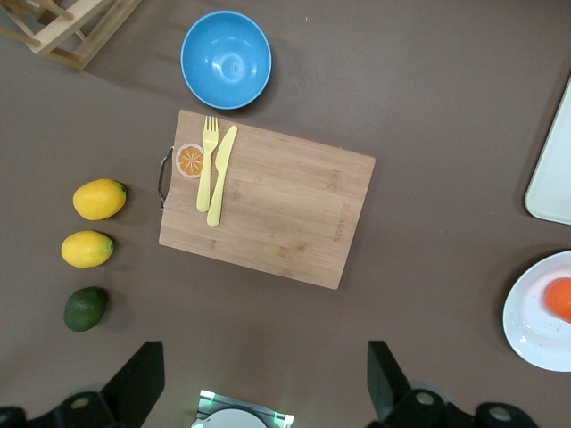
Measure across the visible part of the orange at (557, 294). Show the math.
Actual size ≈ 6.0 cm
Endpoints: (557, 279), (557, 316)
Size in the image = 316 - 279 = 37 px
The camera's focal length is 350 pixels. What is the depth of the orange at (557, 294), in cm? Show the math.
Depth = focal length * actual size / size in the image = 350 * 6.0 / 37 = 56.8 cm
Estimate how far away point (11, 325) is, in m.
0.69
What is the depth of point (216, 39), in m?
0.52
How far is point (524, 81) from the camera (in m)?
0.53
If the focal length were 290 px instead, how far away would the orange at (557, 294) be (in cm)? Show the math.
Depth = focal length * actual size / size in the image = 290 * 6.0 / 37 = 47.0 cm
